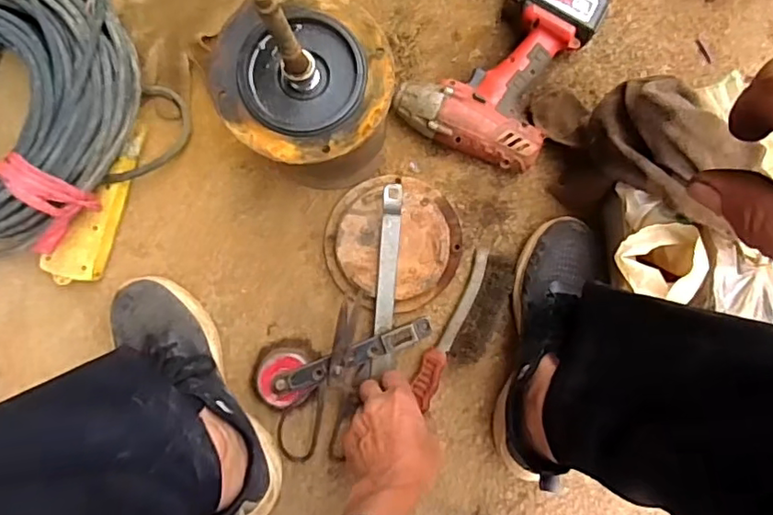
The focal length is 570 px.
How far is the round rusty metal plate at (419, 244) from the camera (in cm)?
64.3
